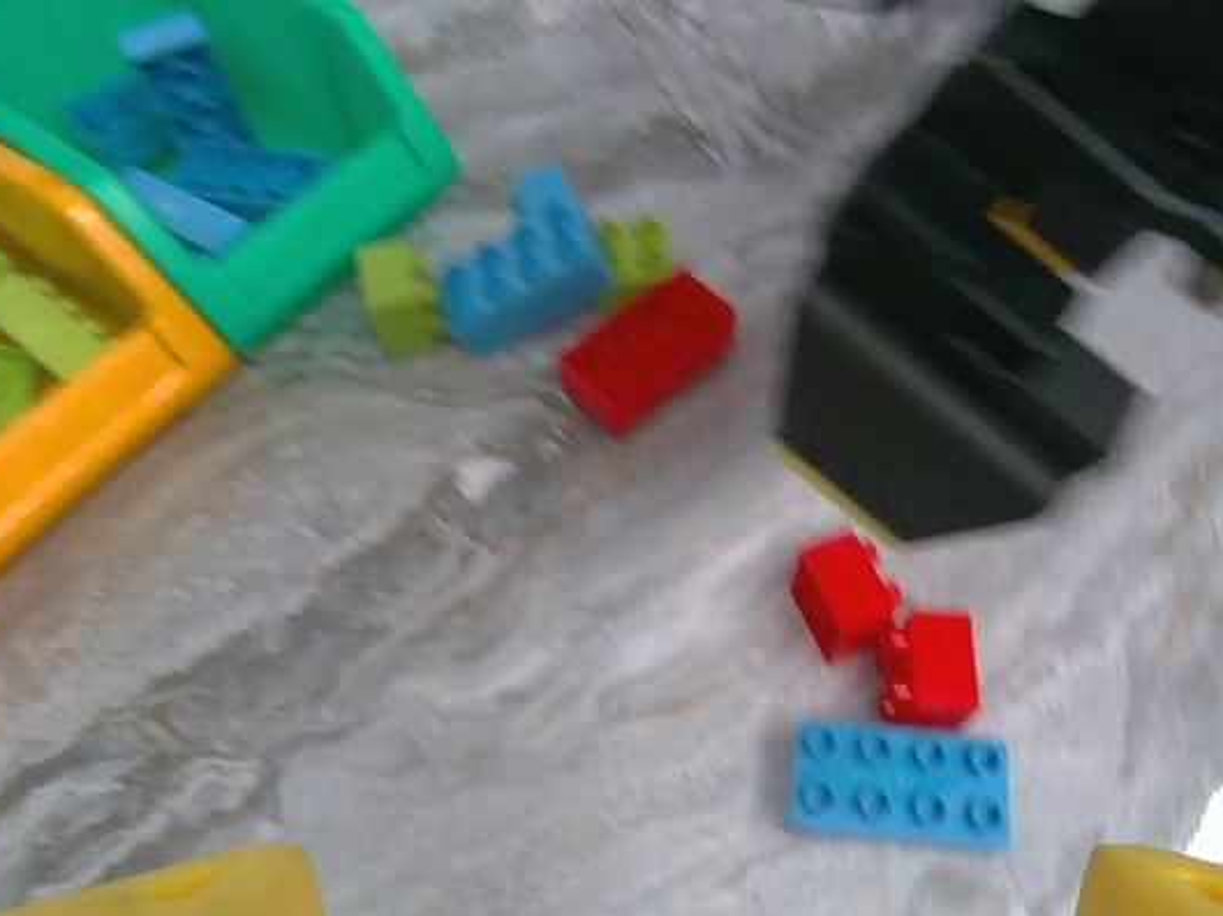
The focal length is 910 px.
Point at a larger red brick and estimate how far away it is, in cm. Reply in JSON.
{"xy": [646, 348], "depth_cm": 33.5}
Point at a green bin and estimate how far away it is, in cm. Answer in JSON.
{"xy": [234, 137], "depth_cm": 38.7}
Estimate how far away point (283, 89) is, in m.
0.39
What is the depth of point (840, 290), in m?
0.16
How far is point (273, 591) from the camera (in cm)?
31.6
